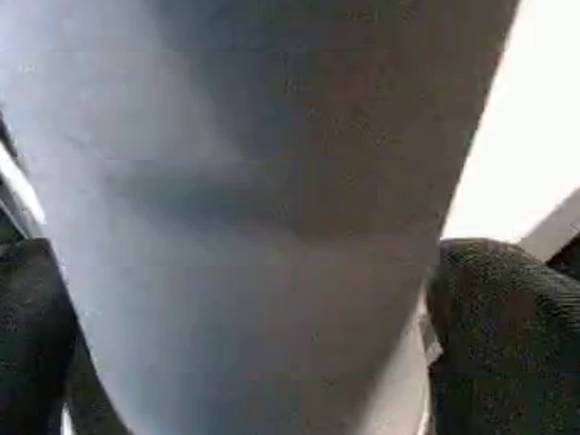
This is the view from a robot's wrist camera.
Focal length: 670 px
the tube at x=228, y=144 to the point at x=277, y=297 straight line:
1.9 centimeters
